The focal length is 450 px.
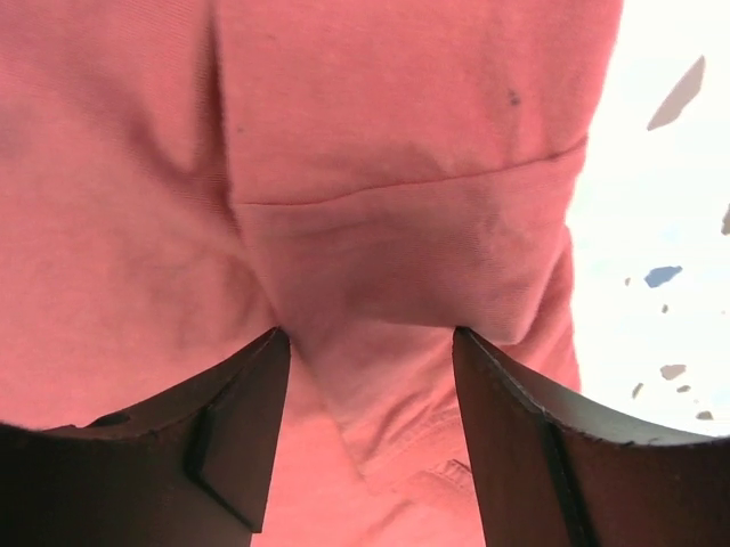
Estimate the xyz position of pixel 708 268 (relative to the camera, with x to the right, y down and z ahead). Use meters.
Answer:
(0.157, -0.006, 0.208)

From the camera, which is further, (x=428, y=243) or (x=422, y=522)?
(x=422, y=522)

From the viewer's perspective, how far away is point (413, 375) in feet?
0.549

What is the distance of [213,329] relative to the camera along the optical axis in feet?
0.483

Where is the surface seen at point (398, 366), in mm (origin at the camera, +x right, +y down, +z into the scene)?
(9, 30, 160)

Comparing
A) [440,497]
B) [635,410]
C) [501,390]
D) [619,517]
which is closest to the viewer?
[619,517]

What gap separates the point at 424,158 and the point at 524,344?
8.7 cm

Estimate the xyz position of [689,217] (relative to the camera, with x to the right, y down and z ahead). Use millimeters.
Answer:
(133, -27, 187)

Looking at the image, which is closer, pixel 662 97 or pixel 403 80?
pixel 403 80

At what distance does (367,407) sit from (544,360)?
76 millimetres

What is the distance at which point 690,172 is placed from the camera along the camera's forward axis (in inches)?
6.91

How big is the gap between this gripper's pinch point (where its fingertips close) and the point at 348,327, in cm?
0.8

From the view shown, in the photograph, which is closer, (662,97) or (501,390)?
(501,390)

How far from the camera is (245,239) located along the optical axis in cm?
12.8

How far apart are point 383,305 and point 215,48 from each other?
8.7cm

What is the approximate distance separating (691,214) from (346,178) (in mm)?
155

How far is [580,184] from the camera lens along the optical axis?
16.3 centimetres

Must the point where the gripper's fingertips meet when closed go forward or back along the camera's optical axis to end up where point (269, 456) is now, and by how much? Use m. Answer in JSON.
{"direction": "back", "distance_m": 0.031}

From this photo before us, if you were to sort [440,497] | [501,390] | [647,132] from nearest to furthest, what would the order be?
[501,390]
[647,132]
[440,497]

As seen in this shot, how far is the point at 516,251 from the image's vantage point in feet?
0.458

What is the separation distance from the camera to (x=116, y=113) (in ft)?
0.361

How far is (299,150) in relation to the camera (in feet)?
0.386

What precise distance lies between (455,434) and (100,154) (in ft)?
0.545

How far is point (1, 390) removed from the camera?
0.139 m

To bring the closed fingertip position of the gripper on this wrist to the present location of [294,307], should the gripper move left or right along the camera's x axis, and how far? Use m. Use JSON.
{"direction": "left", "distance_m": 0.024}

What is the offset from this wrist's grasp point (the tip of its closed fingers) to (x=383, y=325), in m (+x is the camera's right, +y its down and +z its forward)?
(0.005, -0.003, 0.003)

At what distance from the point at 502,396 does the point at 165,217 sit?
0.326 ft
